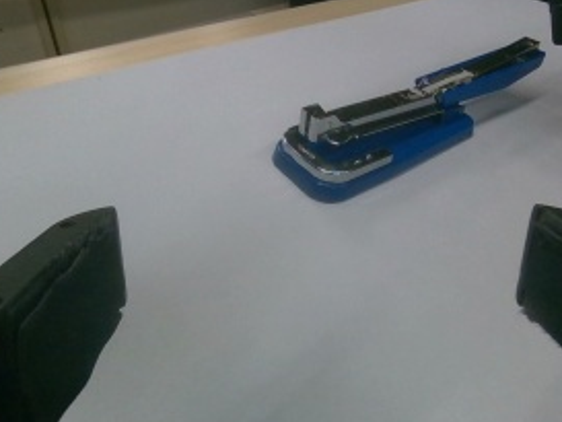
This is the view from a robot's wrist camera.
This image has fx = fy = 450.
### Depth of the spot at pixel (x=385, y=338) from the viewer in millimetres? Digits only.
184

### How far is the spot at pixel (x=75, y=274) located from the spot at pixel (x=136, y=254) in millimetres? Digits only.
141

### Tell me how far into the scene the spot at pixel (x=190, y=254) sits, measured from the camera. Measure in millimetres. Digits only.
212

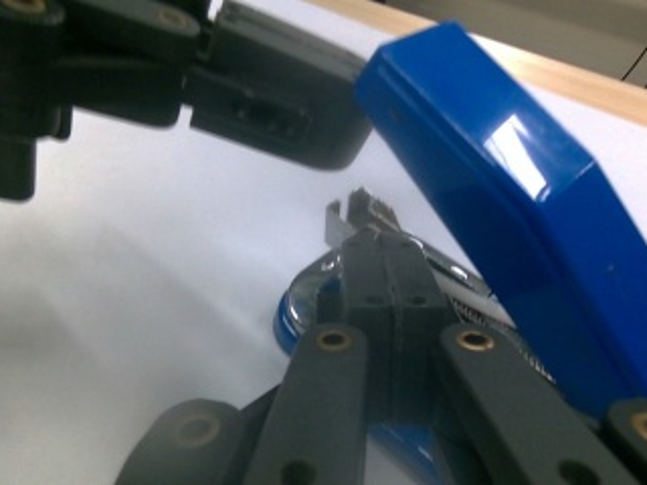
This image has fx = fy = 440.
### Depth of the spot at pixel (x=625, y=77) from the viewer in millimetres? Digits only.
1074

### How far is the spot at pixel (x=225, y=378) located from the spot at pixel (x=104, y=395) in millimetres? Digits only.
34

### Tell me how far into the scene the spot at pixel (x=104, y=395) sits, measured from the camera. Measure in millimetres. Digits only.
128

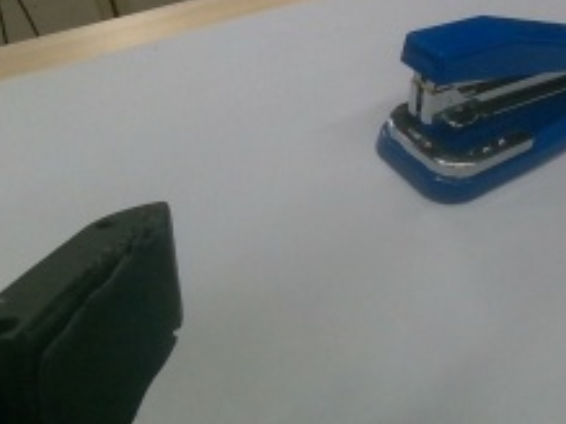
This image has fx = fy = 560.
### Depth of the spot at pixel (x=195, y=239) from the viewer in millimetres? Digits only.
226

### How far is the spot at pixel (x=283, y=138) located from the spot at pixel (x=417, y=267) in millimetres? Digits only.
99

### Tell me how far into the scene the spot at pixel (x=417, y=267) sits, measured from the camera. Measure in millimetres. Digits only.
202

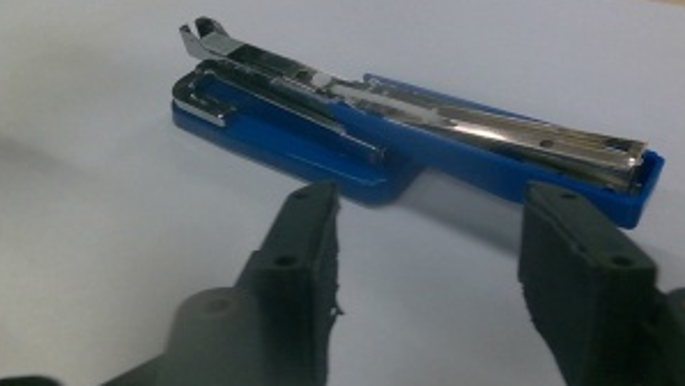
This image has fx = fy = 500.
### Depth of the spot at pixel (x=212, y=8) from the viewer in millimetres? Digits only.
353

### How far is the spot at pixel (x=136, y=322) located from the spot at pixel (x=249, y=139) in millimetres? Digits only.
86

### Tell me how far into the scene the spot at pixel (x=242, y=207) sits, measured from the camera. Measure in millimetres. Digits only.
203

